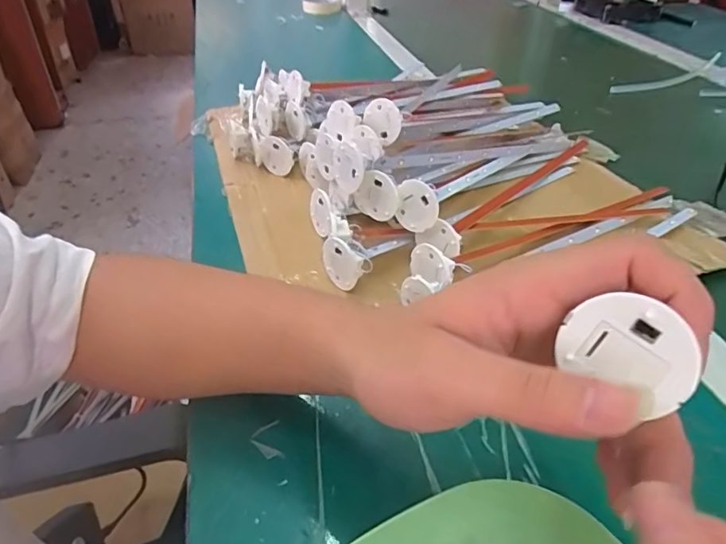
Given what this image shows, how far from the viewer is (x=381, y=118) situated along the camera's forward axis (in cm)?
45.7

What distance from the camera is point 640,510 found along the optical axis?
0.14 m

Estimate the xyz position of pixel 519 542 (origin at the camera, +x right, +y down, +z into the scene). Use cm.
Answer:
(6.9, 11.9, 23.2)

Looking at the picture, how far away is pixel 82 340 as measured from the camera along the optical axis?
304mm

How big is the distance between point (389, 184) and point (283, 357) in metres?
0.20

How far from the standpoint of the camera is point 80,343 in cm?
30.5

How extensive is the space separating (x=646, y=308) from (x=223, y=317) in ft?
0.61

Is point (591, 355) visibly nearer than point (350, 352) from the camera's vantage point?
Yes

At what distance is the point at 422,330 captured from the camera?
0.586 feet

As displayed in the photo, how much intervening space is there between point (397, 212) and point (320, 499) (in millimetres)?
217

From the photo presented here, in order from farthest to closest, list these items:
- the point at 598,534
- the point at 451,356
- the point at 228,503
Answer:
the point at 228,503, the point at 598,534, the point at 451,356

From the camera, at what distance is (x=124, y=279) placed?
0.988 ft

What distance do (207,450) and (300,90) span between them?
391mm

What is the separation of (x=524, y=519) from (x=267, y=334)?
0.14 m

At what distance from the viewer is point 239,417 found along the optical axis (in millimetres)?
298

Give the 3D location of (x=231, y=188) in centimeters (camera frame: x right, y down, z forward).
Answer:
(-13.0, -8.2, 51.7)

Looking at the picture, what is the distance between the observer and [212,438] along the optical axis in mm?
288

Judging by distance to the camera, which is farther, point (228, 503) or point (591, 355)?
point (228, 503)

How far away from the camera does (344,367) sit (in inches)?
7.92

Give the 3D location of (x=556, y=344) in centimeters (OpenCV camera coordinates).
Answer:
(6.2, 2.3, 17.0)

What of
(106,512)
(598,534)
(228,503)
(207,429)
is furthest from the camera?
(106,512)

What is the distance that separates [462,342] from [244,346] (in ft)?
0.40

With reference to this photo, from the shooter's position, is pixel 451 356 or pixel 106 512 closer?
pixel 451 356
